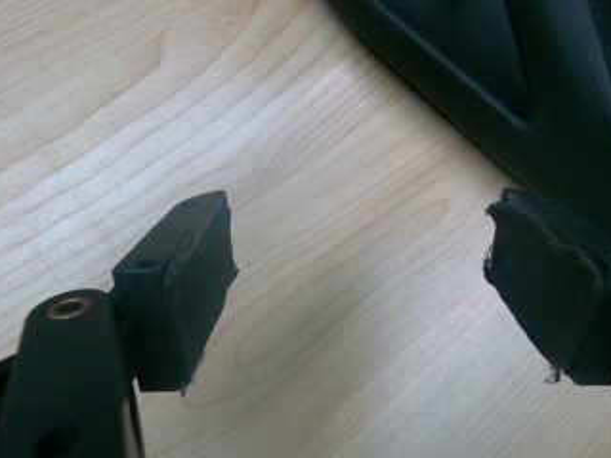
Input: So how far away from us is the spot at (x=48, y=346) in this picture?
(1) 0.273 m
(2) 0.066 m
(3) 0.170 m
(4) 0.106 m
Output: 2
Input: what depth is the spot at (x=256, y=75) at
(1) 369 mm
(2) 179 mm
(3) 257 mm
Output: 2
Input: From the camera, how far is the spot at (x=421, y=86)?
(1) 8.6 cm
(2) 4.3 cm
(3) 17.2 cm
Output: 3
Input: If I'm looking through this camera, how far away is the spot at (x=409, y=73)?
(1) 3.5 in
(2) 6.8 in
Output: 2
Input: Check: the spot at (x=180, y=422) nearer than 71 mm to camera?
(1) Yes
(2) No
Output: 2
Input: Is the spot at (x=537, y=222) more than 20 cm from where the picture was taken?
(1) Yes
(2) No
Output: 2
